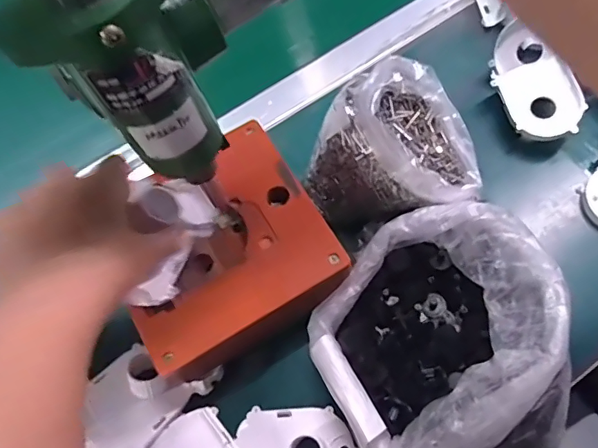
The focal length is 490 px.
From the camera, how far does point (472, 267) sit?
371 mm

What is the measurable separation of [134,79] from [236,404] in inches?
12.08

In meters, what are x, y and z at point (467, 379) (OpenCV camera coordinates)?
(0.115, 0.105, 0.312)

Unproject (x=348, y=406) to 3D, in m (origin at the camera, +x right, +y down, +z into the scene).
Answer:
(0.034, 0.122, 0.319)

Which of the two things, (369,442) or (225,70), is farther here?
(225,70)

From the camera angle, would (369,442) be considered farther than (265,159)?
No

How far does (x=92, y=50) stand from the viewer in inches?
7.97

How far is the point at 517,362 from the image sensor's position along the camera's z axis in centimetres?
31.1

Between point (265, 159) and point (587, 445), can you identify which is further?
point (587, 445)

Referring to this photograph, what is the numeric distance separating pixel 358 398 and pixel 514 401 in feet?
0.341

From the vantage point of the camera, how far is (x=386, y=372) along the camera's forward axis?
353 mm

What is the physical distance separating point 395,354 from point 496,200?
17.3 centimetres

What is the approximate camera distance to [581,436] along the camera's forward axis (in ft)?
1.504

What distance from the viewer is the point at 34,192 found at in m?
0.307

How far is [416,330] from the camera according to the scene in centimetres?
36.9

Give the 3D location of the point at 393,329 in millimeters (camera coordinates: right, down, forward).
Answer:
(74, 82, 368)

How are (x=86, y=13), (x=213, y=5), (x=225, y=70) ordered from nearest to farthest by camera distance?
(x=86, y=13) < (x=213, y=5) < (x=225, y=70)

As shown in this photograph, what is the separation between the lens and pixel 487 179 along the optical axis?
0.437 metres

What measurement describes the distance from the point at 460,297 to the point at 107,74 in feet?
0.970

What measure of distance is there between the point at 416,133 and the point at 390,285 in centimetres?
12.6

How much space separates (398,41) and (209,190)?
0.962ft

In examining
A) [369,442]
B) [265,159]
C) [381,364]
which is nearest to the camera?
[369,442]

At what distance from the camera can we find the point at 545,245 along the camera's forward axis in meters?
0.404
